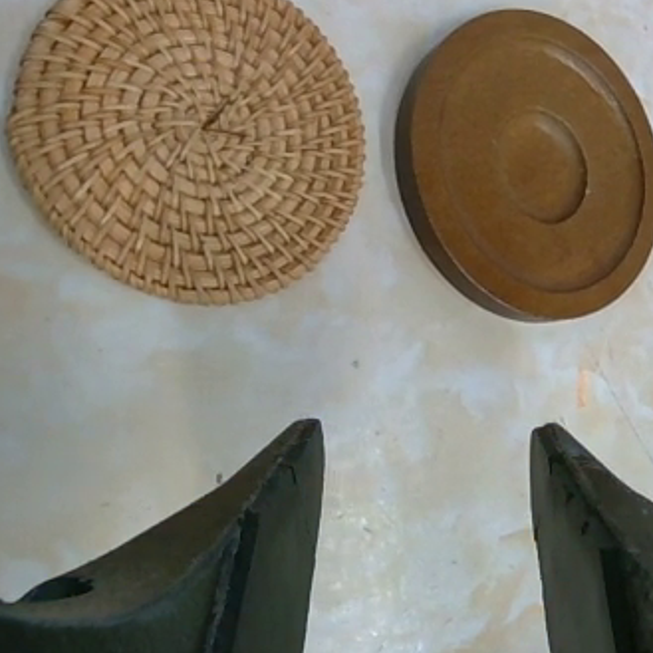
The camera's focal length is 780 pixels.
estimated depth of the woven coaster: 21 centimeters
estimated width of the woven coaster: 10 centimeters
